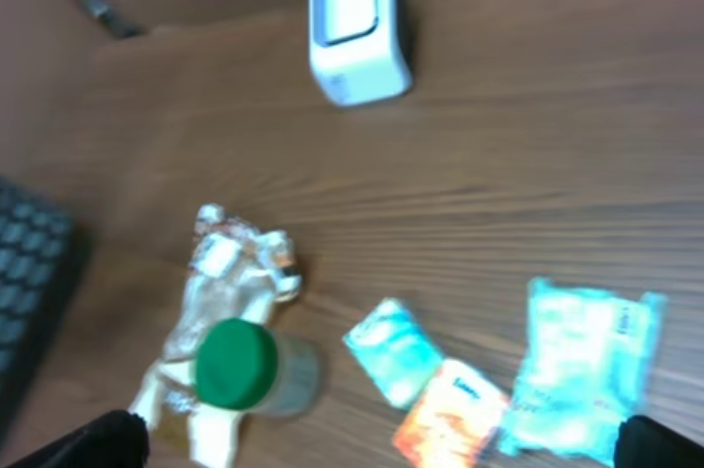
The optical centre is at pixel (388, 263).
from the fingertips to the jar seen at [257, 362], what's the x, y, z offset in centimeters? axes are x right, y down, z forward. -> -9.2, 3.5, 24.0
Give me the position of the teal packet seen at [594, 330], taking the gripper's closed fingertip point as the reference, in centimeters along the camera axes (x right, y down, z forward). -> 13.0, 0.8, 20.6
